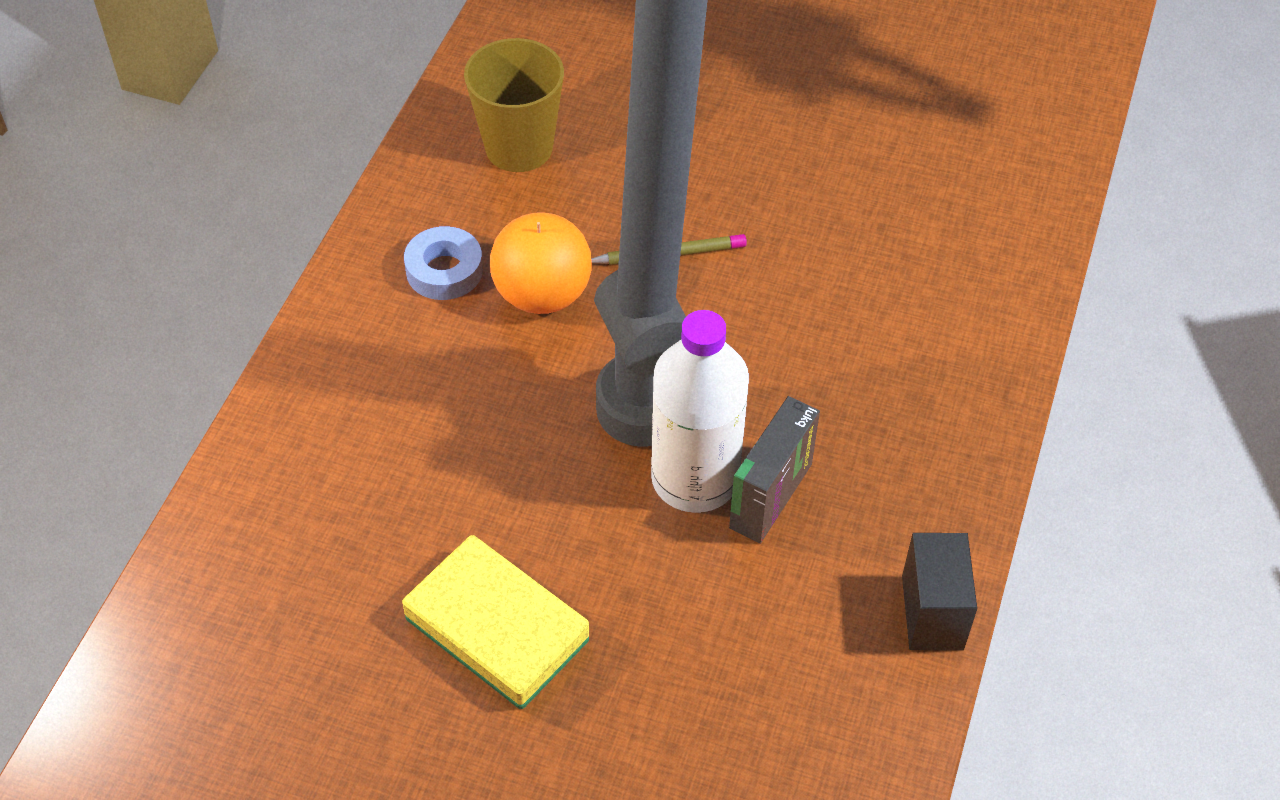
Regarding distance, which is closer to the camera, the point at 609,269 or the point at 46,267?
the point at 609,269

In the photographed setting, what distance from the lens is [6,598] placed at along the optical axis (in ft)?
7.63

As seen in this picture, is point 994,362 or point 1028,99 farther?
point 1028,99

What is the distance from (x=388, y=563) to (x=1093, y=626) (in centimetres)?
129.0

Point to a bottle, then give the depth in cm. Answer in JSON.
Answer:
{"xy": [698, 416], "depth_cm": 122.8}

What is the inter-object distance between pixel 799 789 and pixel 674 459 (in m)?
0.25

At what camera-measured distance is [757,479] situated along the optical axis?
125.9cm

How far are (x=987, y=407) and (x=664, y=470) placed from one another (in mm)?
272

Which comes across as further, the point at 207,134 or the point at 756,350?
the point at 207,134

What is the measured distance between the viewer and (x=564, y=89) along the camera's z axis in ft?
5.23

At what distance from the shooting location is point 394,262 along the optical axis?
1471 millimetres

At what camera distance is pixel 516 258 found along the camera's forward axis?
1.39m

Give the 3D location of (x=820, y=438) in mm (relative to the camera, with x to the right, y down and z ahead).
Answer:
(139, 30, 1368)

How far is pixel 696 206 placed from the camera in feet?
4.96

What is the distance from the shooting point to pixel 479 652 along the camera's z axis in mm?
1227

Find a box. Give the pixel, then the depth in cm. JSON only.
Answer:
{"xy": [773, 469], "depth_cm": 126.4}

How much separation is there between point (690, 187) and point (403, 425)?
339 mm

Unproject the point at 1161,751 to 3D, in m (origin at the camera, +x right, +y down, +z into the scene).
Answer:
(0.650, 0.438, 2.211)

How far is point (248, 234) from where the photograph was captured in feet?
8.88
